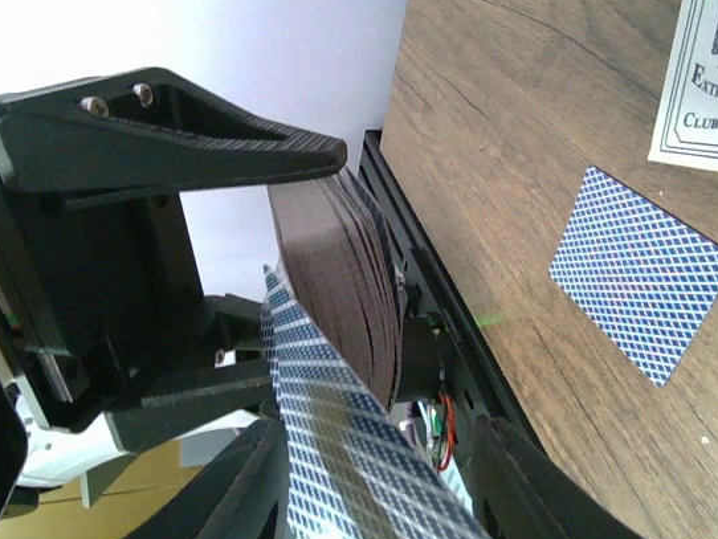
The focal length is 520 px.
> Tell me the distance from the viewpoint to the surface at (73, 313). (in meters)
0.147 m from the camera.
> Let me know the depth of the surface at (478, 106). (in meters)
The camera is 0.340 m from the surface at (478, 106).
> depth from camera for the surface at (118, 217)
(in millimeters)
I'd estimate 162 mm.
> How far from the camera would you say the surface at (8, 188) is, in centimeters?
Looks like 12.6 cm.
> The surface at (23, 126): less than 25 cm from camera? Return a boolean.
True
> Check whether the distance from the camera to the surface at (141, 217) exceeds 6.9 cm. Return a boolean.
True
